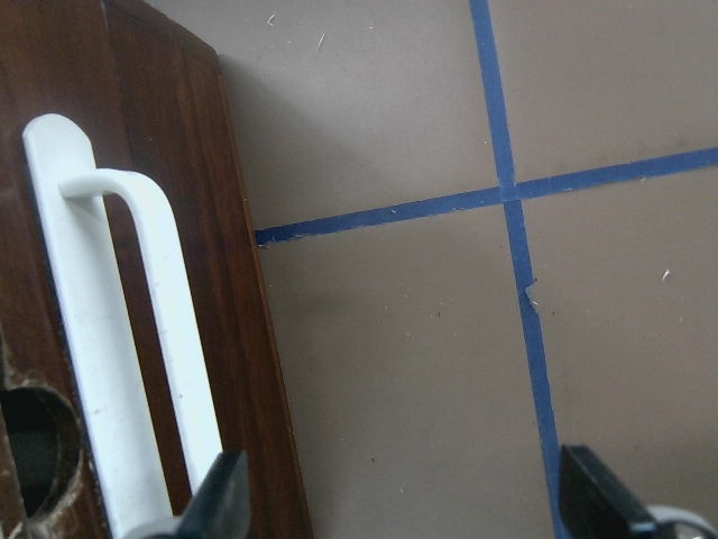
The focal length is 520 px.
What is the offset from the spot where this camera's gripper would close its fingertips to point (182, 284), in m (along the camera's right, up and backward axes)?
(-0.072, 0.054, -0.014)

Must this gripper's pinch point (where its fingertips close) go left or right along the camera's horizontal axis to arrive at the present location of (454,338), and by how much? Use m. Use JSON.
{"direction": "right", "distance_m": 0.043}

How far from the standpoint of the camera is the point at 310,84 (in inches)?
12.57

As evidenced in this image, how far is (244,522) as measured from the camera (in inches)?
5.56

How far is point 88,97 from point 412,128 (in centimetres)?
17.4

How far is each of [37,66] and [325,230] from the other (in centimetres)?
17.9

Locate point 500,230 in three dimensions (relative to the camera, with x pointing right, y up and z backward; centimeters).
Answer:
(7.9, 2.1, -30.3)

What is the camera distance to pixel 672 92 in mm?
276

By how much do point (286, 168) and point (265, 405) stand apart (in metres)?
0.146

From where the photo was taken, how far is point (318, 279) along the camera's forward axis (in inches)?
12.99

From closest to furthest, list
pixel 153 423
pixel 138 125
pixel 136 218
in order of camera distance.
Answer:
pixel 136 218 → pixel 153 423 → pixel 138 125

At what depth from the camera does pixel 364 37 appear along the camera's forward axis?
0.309 m

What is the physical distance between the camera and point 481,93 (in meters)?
0.298

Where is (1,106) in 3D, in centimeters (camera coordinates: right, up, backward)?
(-11.3, 5.0, -16.0)

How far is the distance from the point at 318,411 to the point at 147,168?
188 millimetres

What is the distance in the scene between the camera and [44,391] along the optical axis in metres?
0.159

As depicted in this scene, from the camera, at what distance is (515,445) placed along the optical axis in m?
0.313

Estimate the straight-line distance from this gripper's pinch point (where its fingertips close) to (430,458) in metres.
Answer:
0.179

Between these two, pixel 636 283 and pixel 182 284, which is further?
pixel 636 283

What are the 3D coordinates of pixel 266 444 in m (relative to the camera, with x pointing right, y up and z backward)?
(-0.057, -0.103, -0.299)

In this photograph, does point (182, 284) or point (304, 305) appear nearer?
point (182, 284)

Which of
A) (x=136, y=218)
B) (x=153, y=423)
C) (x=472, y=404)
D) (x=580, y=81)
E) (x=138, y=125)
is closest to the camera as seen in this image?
(x=136, y=218)

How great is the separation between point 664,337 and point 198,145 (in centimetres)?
27.7

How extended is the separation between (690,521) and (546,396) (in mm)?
106

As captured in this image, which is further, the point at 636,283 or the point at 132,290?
the point at 636,283

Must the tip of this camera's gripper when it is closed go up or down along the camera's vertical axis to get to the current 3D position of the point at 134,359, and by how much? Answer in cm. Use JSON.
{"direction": "up", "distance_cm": 2.6}

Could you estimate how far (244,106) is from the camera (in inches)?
12.97
